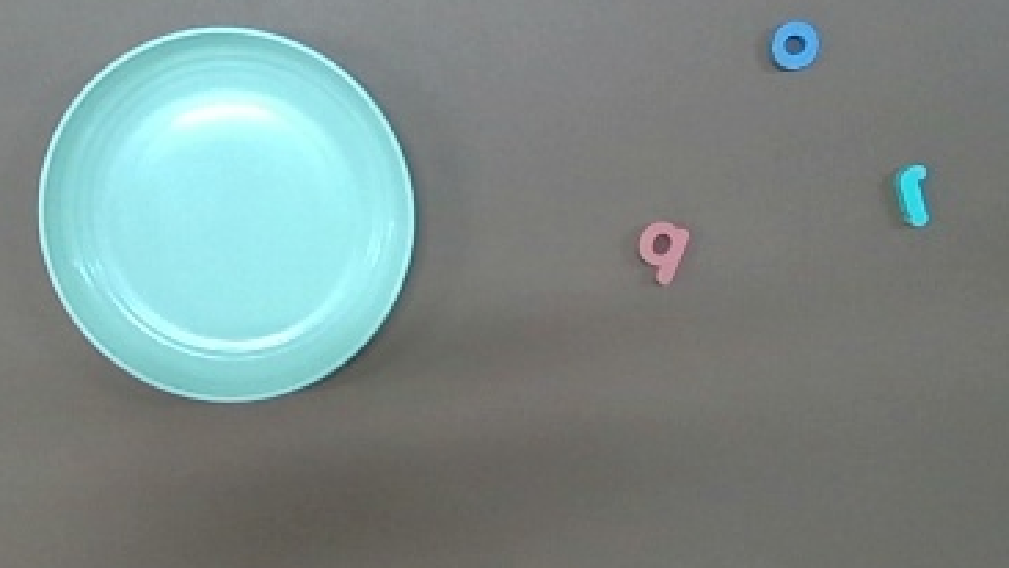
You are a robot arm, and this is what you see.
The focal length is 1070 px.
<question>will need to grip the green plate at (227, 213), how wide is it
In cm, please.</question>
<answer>Best guess: 19.8 cm.</answer>
